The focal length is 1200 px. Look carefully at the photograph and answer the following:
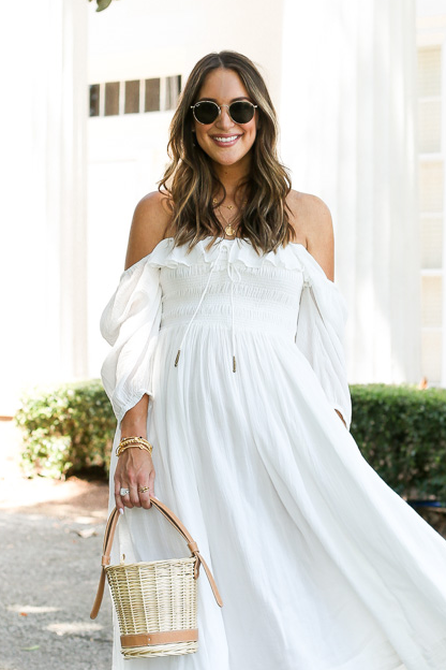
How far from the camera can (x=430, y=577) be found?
263 centimetres

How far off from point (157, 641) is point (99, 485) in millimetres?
5798

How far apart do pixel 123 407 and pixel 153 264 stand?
346 mm

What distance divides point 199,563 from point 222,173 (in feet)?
3.05

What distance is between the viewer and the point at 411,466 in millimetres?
6814

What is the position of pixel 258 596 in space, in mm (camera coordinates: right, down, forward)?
(79, 576, 2690)

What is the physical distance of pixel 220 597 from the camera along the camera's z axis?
8.87 ft

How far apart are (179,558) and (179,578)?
0.10 m

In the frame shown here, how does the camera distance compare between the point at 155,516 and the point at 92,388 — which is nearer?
the point at 155,516

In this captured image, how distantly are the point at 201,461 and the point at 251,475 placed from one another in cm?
12

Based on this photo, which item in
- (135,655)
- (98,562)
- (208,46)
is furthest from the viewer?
(208,46)

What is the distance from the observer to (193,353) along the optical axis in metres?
2.80

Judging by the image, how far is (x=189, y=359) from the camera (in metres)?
2.80

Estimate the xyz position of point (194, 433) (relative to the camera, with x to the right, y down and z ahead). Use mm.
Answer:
(-65, 224, 2765)

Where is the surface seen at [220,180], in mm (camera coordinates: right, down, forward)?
(-7, -375, 2919)

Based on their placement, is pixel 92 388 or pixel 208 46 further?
pixel 208 46

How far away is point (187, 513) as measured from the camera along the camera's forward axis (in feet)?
8.90

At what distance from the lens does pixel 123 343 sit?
284cm

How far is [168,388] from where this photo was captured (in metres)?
2.80

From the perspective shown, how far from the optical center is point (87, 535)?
264 inches

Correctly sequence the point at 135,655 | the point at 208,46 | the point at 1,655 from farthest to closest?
the point at 208,46 → the point at 1,655 → the point at 135,655

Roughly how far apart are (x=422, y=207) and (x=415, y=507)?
3.64 m

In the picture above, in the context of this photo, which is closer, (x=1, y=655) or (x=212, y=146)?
(x=212, y=146)
